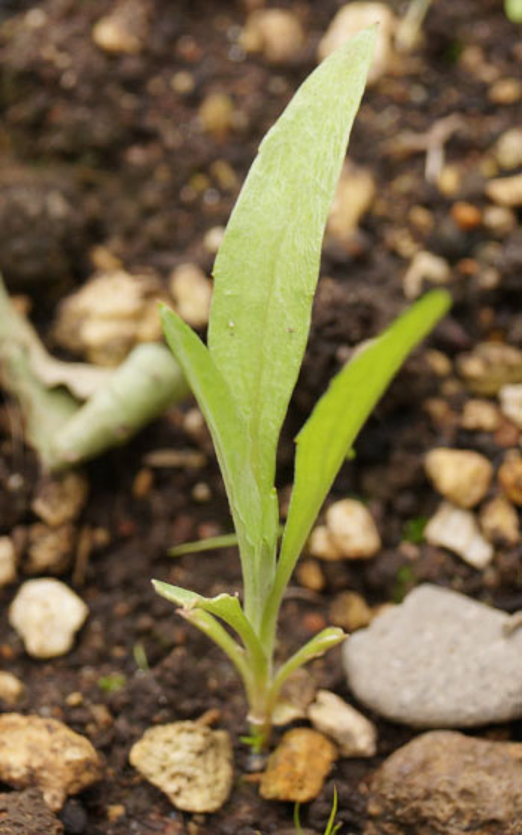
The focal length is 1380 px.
Ranking the point at <510, 394> and the pebble at <187, 764> by depth, the farther comes out as the point at <510, 394>.
Ranking the elongated green leaf at <281, 248> and the light colored rock at <109, 316> by depth, the farther comes out as the light colored rock.
Ranking the point at <512, 598> and the young shoot at <273, 369> by depth, the farther comes out as the point at <512, 598>.
Looking through the camera, the point at <327, 552> is about 21.8 cm away.
From the lens, the point at <398, 640> is about 20.6 cm away.
Measured point to point, the young shoot at <273, 369> and the light colored rock at <109, 316> are 7.3 cm apart.
